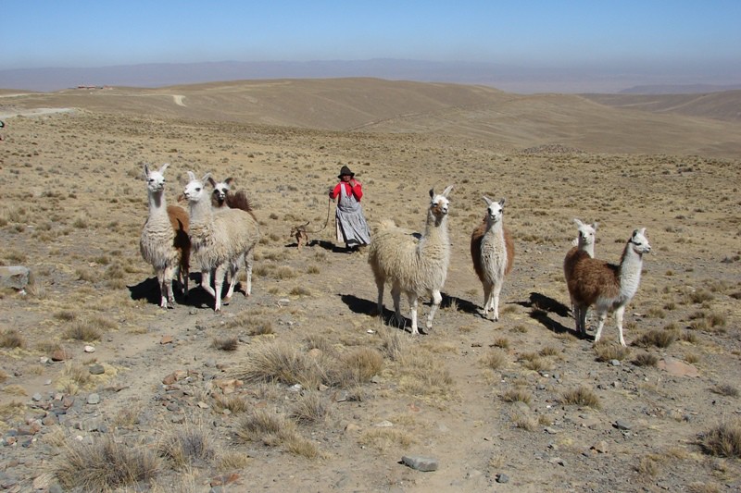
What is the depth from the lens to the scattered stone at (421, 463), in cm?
498.4
